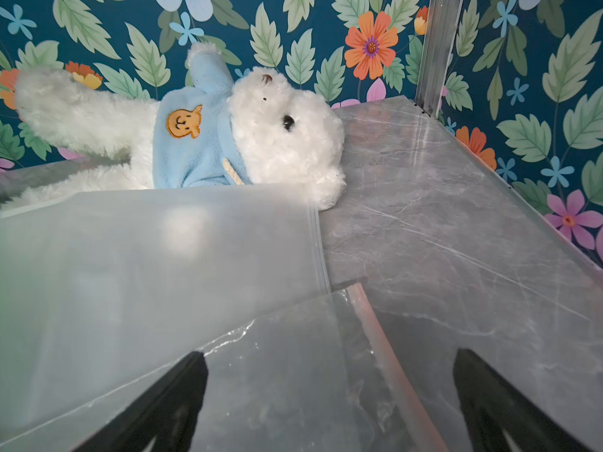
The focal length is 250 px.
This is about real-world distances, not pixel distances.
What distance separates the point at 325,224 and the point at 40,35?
0.420 meters

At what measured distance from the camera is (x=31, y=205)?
22.0 centimetres

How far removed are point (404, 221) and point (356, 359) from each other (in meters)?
0.132

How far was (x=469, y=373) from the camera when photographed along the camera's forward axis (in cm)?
7.6

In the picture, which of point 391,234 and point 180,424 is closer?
point 180,424

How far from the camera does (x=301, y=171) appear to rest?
0.218 metres

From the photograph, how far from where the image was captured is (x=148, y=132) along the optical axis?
258mm

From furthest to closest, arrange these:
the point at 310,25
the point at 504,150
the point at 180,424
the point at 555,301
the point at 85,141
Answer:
the point at 310,25 → the point at 504,150 → the point at 85,141 → the point at 555,301 → the point at 180,424

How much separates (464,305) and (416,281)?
0.037 meters

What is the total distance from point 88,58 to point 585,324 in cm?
58.6

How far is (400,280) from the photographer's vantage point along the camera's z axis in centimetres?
20.4

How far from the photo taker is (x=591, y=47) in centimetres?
20.4

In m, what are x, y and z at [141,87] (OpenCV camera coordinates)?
(-0.230, -0.188, 0.386)

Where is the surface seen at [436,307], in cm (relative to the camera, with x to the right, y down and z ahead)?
(10.3, 5.8, 18.5)

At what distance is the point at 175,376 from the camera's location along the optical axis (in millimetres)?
90

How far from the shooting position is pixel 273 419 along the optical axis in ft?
0.525

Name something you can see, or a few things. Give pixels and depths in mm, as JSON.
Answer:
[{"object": "zipper", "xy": [380, 344], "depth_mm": 175}]

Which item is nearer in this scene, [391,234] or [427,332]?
[427,332]
